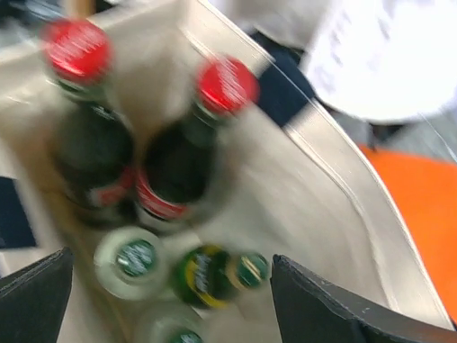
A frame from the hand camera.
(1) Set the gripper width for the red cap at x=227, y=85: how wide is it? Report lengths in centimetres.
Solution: 2.7 centimetres.
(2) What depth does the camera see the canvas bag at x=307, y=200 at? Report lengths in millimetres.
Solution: 241 millimetres.
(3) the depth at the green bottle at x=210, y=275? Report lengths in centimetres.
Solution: 28.9 centimetres.
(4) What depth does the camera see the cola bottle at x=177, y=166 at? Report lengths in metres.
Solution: 0.222 metres.
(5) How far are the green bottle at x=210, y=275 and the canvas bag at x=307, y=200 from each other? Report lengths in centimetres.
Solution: 9.9 centimetres.
